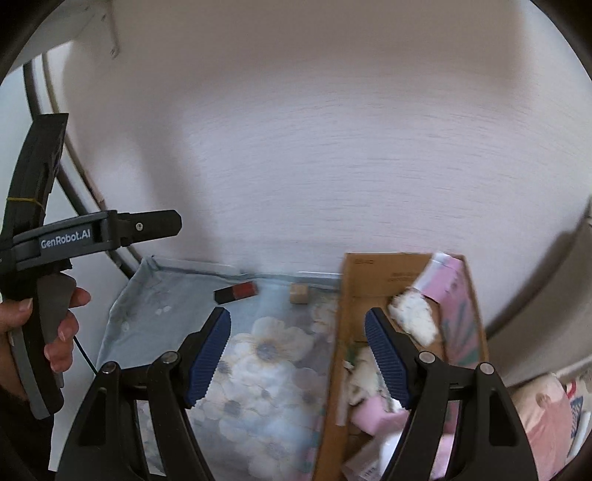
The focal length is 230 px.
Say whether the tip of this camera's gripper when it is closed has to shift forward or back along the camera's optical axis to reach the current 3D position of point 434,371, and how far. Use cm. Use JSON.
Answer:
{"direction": "back", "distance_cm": 7.0}

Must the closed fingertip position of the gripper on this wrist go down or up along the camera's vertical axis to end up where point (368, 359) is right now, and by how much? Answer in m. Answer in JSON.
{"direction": "down", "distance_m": 0.092}

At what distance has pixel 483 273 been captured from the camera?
11.72 inches

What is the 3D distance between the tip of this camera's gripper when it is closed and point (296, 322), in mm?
235

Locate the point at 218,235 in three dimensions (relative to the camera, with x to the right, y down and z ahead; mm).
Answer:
(-136, -23, 377)

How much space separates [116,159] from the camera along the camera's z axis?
0.997 ft

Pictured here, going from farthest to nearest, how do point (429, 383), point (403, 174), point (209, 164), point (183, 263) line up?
point (183, 263)
point (209, 164)
point (403, 174)
point (429, 383)

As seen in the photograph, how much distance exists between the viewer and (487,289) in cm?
32.2

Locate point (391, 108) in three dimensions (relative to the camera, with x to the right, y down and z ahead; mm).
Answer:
(95, -141, 183)

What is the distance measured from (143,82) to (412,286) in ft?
1.672

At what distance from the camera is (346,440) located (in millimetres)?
205

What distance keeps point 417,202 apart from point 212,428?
1.394ft

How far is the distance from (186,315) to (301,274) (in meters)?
0.236

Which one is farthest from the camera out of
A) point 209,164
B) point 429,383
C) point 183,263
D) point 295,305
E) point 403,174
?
point 183,263

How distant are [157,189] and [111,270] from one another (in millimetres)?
263

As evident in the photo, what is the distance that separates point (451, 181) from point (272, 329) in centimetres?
33.2

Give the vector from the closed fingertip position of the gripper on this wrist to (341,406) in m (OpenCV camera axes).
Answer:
(0.045, 0.128, 0.065)

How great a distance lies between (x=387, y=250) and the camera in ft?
1.028

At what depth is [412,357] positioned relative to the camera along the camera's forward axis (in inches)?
2.76

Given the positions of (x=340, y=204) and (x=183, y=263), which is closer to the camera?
(x=340, y=204)

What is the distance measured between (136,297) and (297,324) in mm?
393

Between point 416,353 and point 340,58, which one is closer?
point 416,353

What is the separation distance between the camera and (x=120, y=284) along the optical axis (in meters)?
0.422

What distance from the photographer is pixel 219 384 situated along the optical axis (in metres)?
0.293

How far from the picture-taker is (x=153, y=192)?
340 millimetres

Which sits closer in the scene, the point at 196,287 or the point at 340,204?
the point at 340,204

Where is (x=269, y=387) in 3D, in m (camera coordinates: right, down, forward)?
(-0.040, 0.200, 0.285)
